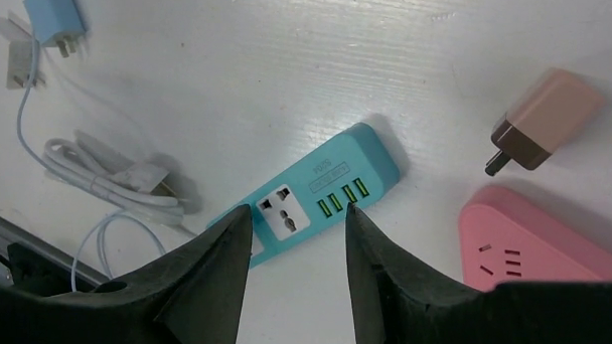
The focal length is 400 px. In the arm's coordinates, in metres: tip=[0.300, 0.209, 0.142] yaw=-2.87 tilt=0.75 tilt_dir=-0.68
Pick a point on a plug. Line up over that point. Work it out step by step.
Plug: pixel (561, 103)
Spot straight below the gripper: (400, 145)
Gap right in the image ≈ 0.084 m
Gap up in the image ≈ 0.038 m
Image right, in the arm's axes = (cos(yaw), sin(yaw)) = (cos(-2.87), sin(-2.87)) = (-0.963, -0.268)
Image up, in the arm's axes = (-sin(yaw), cos(yaw)) = (0.268, -0.963)
Move = gap right × image right + gap up × image up = 0.084 × (-0.963, -0.268) + 0.038 × (0.268, -0.963) = (-0.071, -0.059) m
Target = tip + move = (0.300, 0.209) + (-0.071, -0.059) = (0.229, 0.150) m
Distance to move = √((-0.071)² + (-0.059)²) = 0.092 m
Lined up already (within 0.02 m)? 0.092 ≥ 0.02, so no
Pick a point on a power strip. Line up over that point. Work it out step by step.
Power strip: pixel (350, 168)
Spot straight below the gripper: (400, 145)
Gap right in the image ≈ -0.022 m
Gap up in the image ≈ -0.011 m
Image right, in the arm's axes = (cos(yaw), sin(yaw)) = (cos(-2.87), sin(-2.87)) = (-0.963, -0.268)
Image up, in the arm's axes = (-sin(yaw), cos(yaw)) = (0.268, -0.963)
Move = gap right × image right + gap up × image up = -0.022 × (-0.963, -0.268) + (-0.011) × (0.268, -0.963) = (0.018, 0.016) m
Target = tip + move = (0.300, 0.209) + (0.018, 0.016) = (0.318, 0.225) m
Distance to move = √(0.018² + 0.016²) = 0.024 m
Lined up already (within 0.02 m)? 0.024 ≥ 0.02, so no
